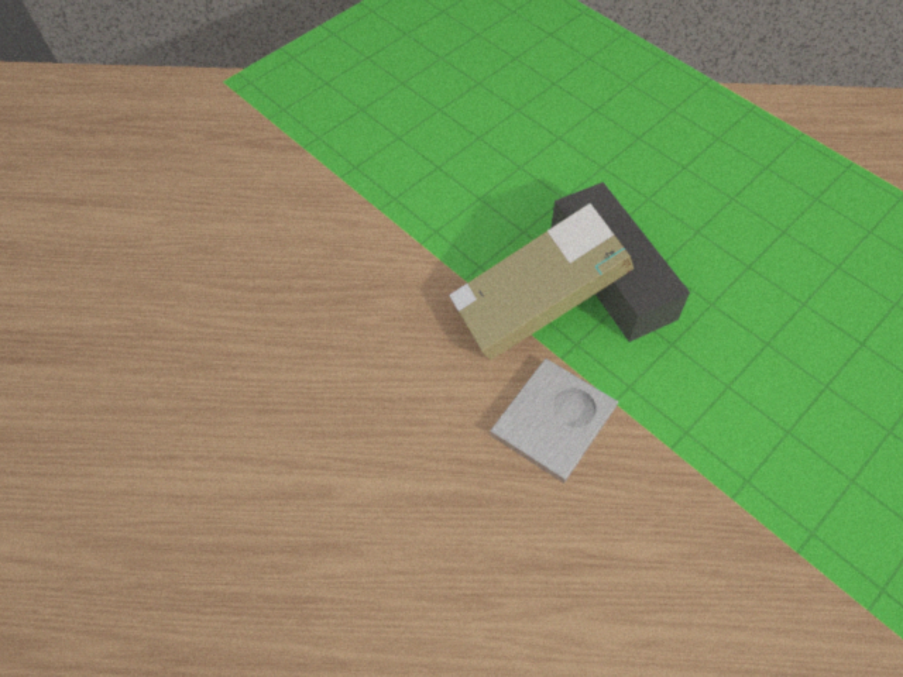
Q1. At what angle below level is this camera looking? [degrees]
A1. Approximately 59 deg

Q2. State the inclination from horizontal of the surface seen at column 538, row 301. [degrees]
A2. Approximately 21 deg

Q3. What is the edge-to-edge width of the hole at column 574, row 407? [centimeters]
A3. Approximately 2.6 centimetres

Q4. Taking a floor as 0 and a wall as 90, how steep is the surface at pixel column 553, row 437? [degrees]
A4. Approximately 0 deg

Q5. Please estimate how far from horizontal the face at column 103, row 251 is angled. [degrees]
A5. Approximately 0 deg

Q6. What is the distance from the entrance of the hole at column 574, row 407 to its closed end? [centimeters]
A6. Approximately 0.6 centimetres

